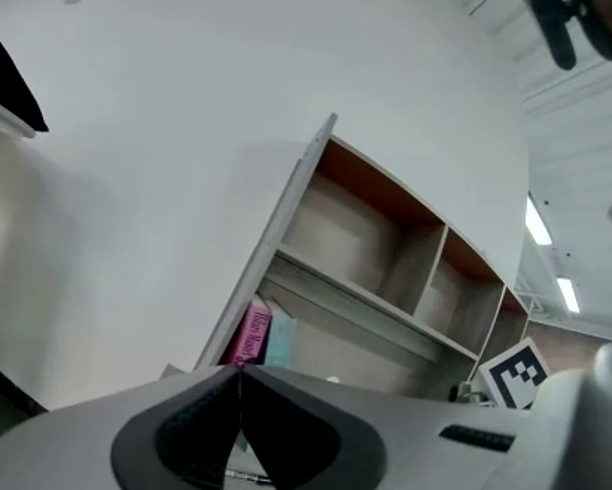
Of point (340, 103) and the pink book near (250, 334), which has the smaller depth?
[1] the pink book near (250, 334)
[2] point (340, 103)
1
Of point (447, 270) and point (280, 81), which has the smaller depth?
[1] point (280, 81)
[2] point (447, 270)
1
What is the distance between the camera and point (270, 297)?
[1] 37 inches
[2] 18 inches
2
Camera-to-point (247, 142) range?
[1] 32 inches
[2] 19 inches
2
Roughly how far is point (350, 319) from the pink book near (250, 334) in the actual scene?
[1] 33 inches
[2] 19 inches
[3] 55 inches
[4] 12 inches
4
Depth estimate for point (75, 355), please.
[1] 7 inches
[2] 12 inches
2
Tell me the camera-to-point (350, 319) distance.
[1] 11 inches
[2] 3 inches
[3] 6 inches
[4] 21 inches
4
